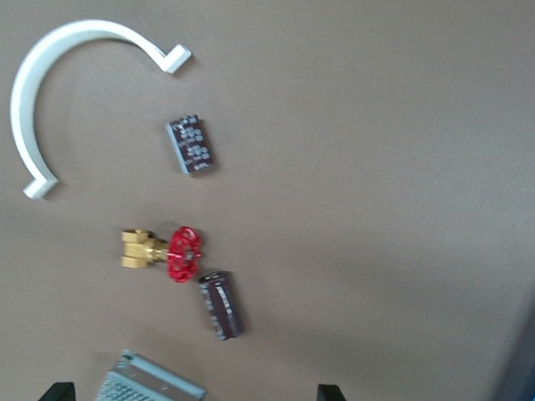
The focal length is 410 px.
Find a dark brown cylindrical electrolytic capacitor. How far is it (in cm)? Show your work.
Position in the image: (214, 284)
Endpoints: (211, 273), (232, 336)
Size in the image = √((232 - 211)² + (336 - 273)²) = 66 px
Actual size ≈ 6.4 cm
Depth = focal length × actual size / size in the image = 410 × 6.4 / 66 = 39.8 cm
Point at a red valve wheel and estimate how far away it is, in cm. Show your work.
Position in the image: (184, 252)
Endpoints: (184, 226), (184, 281)
Size in the image = 281 - 226 = 55 px
Actual size ≈ 5.0 cm
Depth = focal length × actual size / size in the image = 410 × 5.0 / 55 = 37.3 cm
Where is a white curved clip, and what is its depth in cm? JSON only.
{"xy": [72, 35], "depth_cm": 35.8}
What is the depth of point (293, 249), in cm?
39.6
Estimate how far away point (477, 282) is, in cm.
38.6
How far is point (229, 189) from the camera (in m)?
0.39
